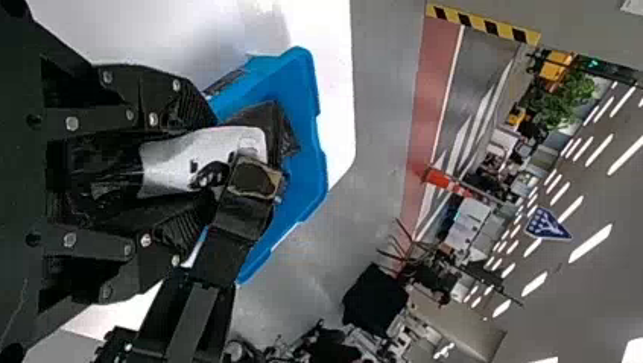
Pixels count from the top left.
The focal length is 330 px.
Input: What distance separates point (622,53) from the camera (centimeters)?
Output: It's 184.9 centimeters away.
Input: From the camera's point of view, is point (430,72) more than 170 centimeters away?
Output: yep
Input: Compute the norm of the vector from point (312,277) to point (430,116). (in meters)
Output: That's roughly 2.256 meters.
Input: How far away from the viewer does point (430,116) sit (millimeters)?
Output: It's roughly 3815 millimeters from the lens.
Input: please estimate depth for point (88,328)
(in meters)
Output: It's about 0.412 meters away.
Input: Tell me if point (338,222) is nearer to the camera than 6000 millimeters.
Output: yep
